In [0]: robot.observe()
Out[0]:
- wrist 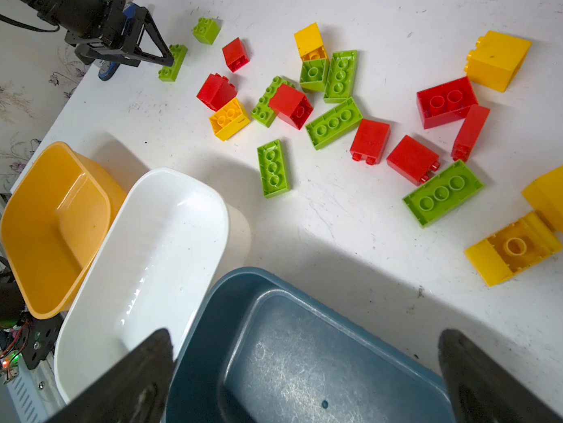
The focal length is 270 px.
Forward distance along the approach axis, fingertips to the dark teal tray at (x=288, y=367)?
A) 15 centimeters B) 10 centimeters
B) 10 centimeters
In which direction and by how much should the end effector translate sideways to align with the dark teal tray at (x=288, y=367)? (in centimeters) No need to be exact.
Left by 1 centimeter
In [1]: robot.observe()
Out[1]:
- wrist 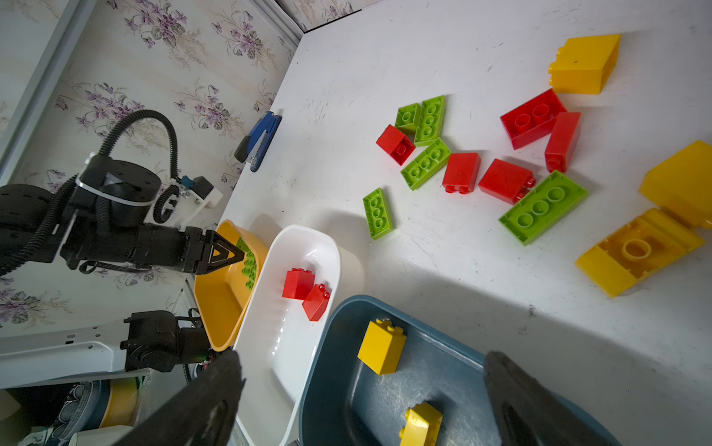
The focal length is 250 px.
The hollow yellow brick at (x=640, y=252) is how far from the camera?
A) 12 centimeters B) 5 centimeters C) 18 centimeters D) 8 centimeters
C) 18 centimeters
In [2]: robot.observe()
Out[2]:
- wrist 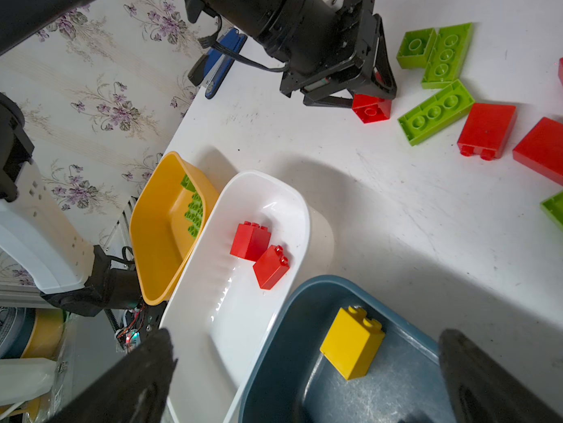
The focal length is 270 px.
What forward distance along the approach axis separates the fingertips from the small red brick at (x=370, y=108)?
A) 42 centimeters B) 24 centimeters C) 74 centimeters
B) 24 centimeters
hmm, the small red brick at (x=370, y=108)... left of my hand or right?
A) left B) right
B) right
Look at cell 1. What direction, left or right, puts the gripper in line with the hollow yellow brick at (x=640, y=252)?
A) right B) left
A) right
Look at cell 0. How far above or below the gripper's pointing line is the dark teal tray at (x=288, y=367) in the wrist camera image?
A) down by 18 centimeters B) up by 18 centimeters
A) down by 18 centimeters
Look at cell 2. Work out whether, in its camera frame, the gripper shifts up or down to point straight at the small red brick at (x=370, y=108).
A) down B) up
B) up
